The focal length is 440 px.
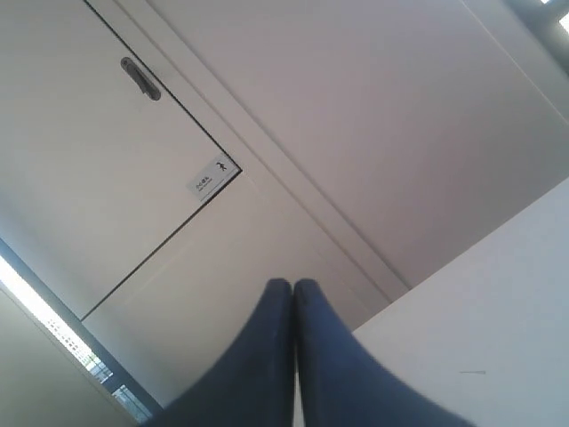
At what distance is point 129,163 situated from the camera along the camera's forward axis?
1.18 metres

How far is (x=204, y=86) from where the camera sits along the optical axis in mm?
1113

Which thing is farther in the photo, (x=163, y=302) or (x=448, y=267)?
(x=163, y=302)

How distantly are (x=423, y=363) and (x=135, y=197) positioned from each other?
0.91 metres

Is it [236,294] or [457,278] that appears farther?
[236,294]

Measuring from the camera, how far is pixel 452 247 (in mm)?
1123

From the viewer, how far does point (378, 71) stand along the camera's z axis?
104.8cm

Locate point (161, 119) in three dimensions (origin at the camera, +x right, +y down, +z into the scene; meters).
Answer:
(-0.317, -0.192, 1.141)

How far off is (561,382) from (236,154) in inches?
35.48

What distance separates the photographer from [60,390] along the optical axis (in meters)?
1.32

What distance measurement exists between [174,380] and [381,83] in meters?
1.05

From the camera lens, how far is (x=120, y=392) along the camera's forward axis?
1335 mm

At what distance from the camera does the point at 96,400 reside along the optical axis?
131.5 centimetres

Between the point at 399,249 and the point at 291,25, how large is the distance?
62.6 cm

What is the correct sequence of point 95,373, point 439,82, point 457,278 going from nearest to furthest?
point 457,278
point 439,82
point 95,373

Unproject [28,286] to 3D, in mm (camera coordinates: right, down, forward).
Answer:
(-728, 267, 1266)

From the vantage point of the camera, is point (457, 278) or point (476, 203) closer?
point (457, 278)

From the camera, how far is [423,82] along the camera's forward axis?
1.04 meters

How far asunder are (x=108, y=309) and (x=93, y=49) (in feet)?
2.40

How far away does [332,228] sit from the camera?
116.2 cm

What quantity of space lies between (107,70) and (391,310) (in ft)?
2.97

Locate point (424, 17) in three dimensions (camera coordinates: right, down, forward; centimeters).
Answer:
(32.1, -40.1, 100.7)

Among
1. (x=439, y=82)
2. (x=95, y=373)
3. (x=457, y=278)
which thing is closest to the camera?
(x=457, y=278)
